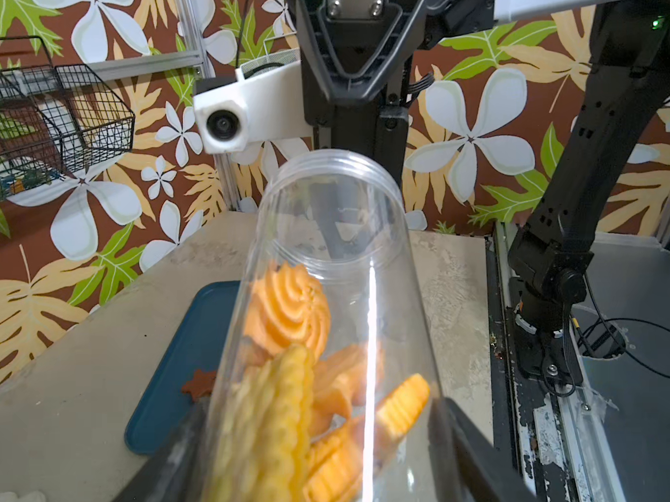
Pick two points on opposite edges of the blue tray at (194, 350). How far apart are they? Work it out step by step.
Physical span ~ 30.2 cm
Edges: (141, 454), (233, 281)
Span in pixels = sqrt((233 - 141)**2 + (454 - 281)**2) = 196 px
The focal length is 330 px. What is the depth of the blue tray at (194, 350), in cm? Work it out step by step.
Distance from the camera = focal length * physical span / span in pixels = 330 * 30.2 / 196 = 50.8 cm
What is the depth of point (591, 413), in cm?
38.9
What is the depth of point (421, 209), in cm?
82.4
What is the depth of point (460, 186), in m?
0.759
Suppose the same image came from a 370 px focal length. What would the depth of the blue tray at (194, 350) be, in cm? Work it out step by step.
Distance from the camera = focal length * physical span / span in pixels = 370 * 30.2 / 196 = 57.0 cm
